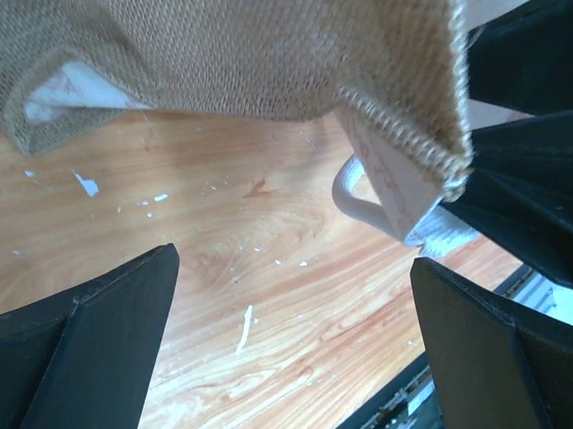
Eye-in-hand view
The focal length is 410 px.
Quick one: depth of pixel (37, 174) in mm? Leave out the unit. -> 208
Range to pixel (375, 301) in mm? Leave out the unit. -> 375
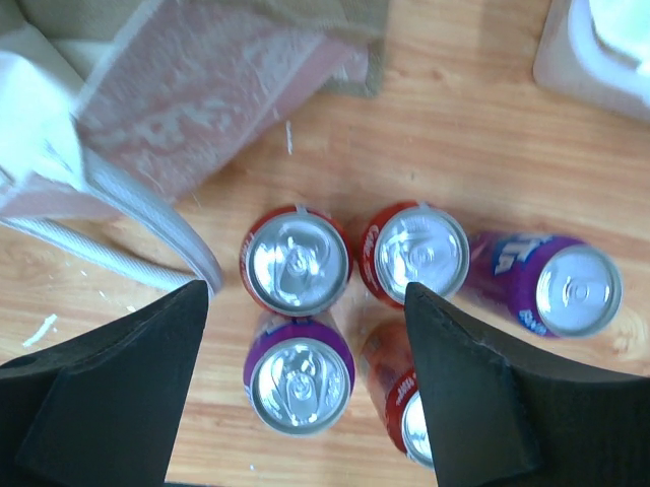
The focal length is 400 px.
Quick one: depth of pixel (399, 235) in mm? Leave out the unit. -> 216
Range to pixel (411, 464) in mm? Leave out the unit. -> 339
